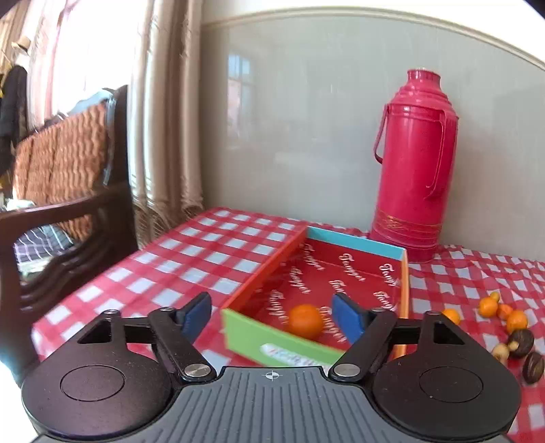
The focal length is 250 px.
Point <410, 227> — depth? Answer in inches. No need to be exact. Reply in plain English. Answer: Around 16 in.
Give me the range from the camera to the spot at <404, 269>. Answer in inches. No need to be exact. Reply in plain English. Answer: That's 13 in.
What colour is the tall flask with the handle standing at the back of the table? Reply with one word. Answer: Red
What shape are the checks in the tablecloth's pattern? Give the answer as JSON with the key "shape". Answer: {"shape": "square"}
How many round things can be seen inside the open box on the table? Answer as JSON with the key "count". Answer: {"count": 1}
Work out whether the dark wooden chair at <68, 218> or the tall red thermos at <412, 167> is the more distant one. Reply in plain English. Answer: The farther one is the dark wooden chair.
